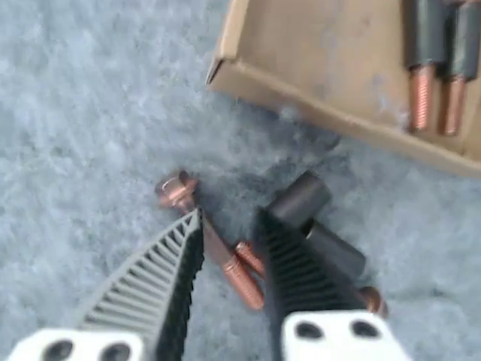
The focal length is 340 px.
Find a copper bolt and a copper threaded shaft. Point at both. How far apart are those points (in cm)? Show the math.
Copper bolt: at (455, 88), depth ~ 15.9 cm
Copper threaded shaft: at (243, 282), depth ~ 14.5 cm
Difference across the image ~ 13.2 cm
Depth difference = 15.9 - 14.5 = 1.4 cm
Distance = sqrt(difference across the image**2 + depth difference**2) = sqrt(13.2**2 + 1.4**2) = 13.3 cm
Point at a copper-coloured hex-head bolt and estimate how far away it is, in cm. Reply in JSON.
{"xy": [376, 304], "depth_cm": 15.8}
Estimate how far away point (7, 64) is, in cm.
13.5
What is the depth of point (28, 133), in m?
0.137
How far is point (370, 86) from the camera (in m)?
0.162
